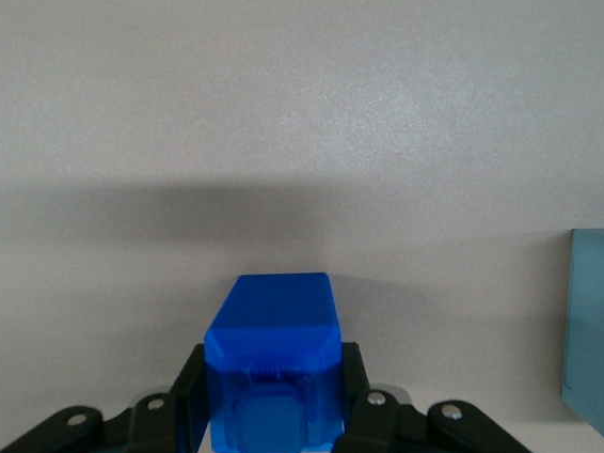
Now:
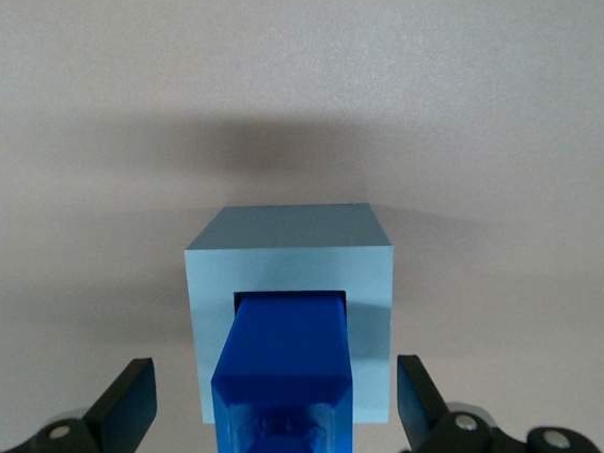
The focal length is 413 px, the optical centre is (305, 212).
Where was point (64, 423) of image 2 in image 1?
on the gripper
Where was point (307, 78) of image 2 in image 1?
out of view
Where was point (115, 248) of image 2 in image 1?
[452, 283]
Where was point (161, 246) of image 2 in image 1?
[511, 276]
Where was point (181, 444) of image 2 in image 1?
out of view
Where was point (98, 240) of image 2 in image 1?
[430, 274]
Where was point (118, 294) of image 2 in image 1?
[449, 344]
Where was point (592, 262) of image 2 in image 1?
out of view
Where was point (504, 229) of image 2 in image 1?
out of view
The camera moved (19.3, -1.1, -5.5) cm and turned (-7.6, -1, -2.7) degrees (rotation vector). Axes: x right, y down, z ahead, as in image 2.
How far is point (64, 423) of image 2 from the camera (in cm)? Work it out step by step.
Same point in image 1: it moves with the camera, so can't triangulate
Estimated depth ≈ 10.0 cm
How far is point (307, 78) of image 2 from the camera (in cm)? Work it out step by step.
Same point in image 1: out of view, so can't triangulate
Estimated depth ≈ 23.1 cm
